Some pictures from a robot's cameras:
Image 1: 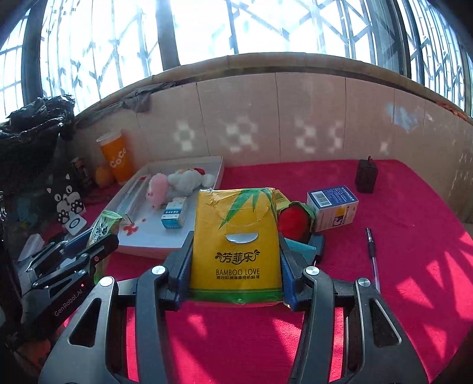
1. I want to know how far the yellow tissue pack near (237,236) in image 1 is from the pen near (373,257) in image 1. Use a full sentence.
The distance from the yellow tissue pack near (237,236) in image 1 to the pen near (373,257) in image 1 is 248 mm.
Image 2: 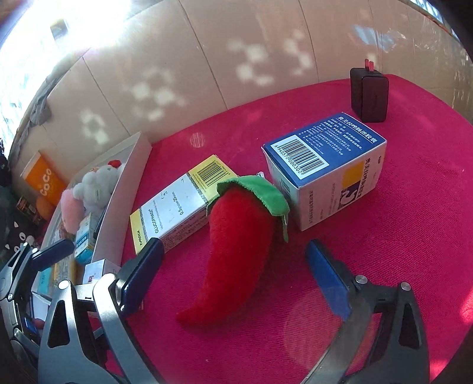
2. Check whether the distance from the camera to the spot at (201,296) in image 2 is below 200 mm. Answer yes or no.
yes
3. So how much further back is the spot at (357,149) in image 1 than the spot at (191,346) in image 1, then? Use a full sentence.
Behind the spot at (191,346) in image 1, at a greater camera distance, sits the spot at (357,149) in image 1, by 296 mm.
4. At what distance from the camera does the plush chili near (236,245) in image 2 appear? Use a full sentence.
The image puts the plush chili near (236,245) in image 2 at a depth of 98 mm.
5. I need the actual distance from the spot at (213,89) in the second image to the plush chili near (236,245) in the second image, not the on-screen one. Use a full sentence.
The real-world distance between the spot at (213,89) in the second image and the plush chili near (236,245) in the second image is approximately 285 mm.
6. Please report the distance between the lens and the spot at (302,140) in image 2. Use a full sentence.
From where the picture was taken, the spot at (302,140) in image 2 is about 115 mm away.
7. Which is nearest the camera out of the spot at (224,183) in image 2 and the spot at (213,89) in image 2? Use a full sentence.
Weighing the spot at (224,183) in image 2 against the spot at (213,89) in image 2 for camera distance, the nearer is the spot at (224,183) in image 2.
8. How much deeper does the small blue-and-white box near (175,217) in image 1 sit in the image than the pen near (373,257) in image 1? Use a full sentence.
The difference in camera distance, the small blue-and-white box near (175,217) in image 1 minus the pen near (373,257) in image 1, is 115 mm.
